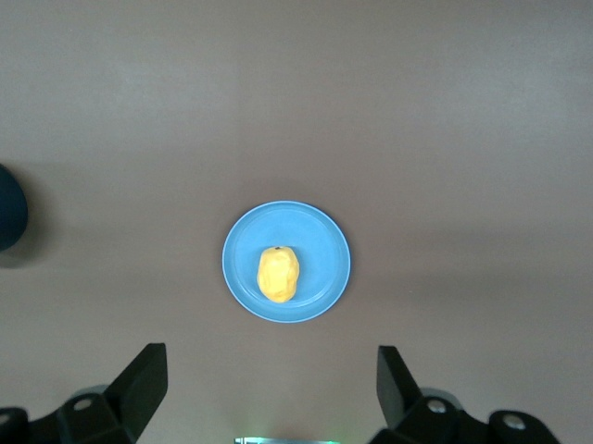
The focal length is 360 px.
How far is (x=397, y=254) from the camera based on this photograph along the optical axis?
1.860 ft

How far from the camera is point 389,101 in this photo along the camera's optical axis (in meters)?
0.519

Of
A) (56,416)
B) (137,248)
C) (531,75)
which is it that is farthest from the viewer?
(137,248)

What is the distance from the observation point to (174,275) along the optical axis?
0.592 m

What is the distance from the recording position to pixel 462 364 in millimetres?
600

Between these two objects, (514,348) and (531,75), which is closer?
(531,75)

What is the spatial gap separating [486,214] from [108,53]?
2.022 ft

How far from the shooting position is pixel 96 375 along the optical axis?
640mm

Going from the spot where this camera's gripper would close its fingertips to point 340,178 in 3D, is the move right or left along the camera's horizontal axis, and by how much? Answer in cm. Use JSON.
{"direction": "right", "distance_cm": 7.4}

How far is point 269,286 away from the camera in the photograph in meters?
0.533

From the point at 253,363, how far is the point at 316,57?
50.3 centimetres

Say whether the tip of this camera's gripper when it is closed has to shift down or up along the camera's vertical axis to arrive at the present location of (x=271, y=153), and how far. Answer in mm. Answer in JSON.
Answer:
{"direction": "up", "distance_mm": 166}

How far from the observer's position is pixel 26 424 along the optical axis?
105mm

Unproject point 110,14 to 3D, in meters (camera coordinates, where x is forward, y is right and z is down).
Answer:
(0.512, -0.271, -0.302)

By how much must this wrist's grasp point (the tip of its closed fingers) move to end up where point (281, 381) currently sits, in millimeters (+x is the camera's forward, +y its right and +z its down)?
(460, -20, 217)

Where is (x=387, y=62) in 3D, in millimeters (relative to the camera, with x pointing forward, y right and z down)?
(508, 127, -230)

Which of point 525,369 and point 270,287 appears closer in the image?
point 270,287

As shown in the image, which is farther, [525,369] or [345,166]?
[525,369]

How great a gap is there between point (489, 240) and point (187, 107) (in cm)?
50.6

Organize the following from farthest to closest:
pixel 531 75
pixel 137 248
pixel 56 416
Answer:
pixel 137 248 > pixel 531 75 > pixel 56 416

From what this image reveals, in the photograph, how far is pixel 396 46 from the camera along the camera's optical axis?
1.652ft

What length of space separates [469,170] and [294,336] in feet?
1.258

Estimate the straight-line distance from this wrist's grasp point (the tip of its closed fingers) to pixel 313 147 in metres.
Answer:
0.414

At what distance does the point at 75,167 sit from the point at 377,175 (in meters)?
0.473

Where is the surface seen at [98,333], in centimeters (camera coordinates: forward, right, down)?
(62.2, -35.0, 19.3)

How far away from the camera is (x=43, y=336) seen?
629 millimetres

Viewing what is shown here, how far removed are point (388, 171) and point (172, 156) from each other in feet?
1.085
